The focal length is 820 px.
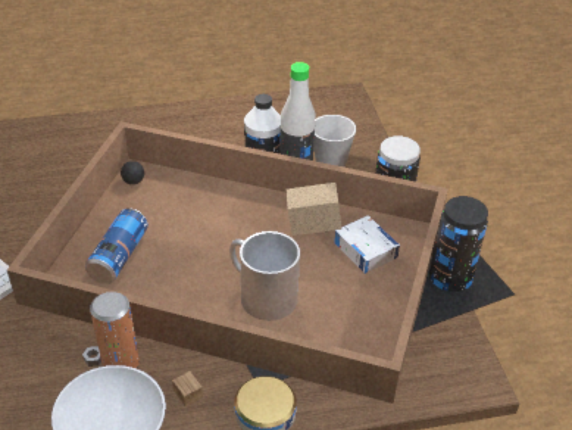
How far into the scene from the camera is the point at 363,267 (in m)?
1.329

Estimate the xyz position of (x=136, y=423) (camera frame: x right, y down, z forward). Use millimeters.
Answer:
(-206, 286, 1111)

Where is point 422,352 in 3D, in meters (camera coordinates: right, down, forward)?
(0.204, 0.205, 1.221)

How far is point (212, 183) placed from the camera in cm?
149.6

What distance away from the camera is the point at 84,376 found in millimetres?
1122

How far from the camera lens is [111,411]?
3.691 ft

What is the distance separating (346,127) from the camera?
1533mm

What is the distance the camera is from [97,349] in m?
1.194

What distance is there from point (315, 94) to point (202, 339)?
708 millimetres

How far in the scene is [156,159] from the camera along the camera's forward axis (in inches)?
60.07

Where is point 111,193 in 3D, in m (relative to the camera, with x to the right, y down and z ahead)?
(-0.313, -0.038, 1.469)

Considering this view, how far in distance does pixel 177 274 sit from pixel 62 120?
50.3 cm

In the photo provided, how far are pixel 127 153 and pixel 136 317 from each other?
1.416ft

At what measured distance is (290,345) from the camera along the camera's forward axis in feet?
3.722

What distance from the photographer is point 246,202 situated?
1.459 metres
